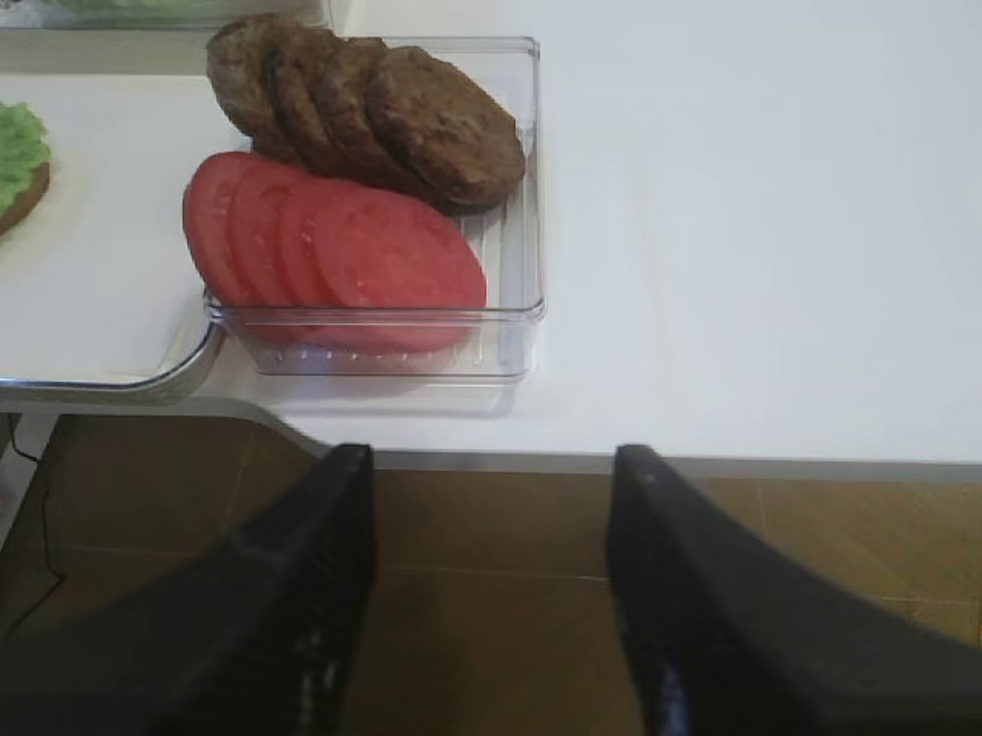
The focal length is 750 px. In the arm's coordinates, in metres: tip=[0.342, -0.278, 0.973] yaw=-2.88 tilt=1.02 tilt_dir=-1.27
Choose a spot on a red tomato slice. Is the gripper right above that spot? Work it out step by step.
Red tomato slice: at (267, 184)
Where the gripper would land: (523, 703)
Offset right in the image ≈ -0.101 m
Offset up in the image ≈ 0.192 m
Image right, in the arm's axes = (cos(yaw), sin(yaw)) = (cos(-2.88), sin(-2.88)) = (-0.966, -0.259)
Image up, in the arm's axes = (-sin(yaw), cos(yaw)) = (0.259, -0.966)
Move = offset right × image right + offset up × image up = -0.101 × (-0.966, -0.259) + 0.192 × (0.259, -0.966) = (0.147, -0.159) m
Target = tip + move = (0.342, -0.278) + (0.147, -0.159) = (0.489, -0.437) m
Length of the move = √(0.147² + (-0.159)²) = 0.217 m
Lined up (within 0.02 m)? 0.217 ≥ 0.02, so no
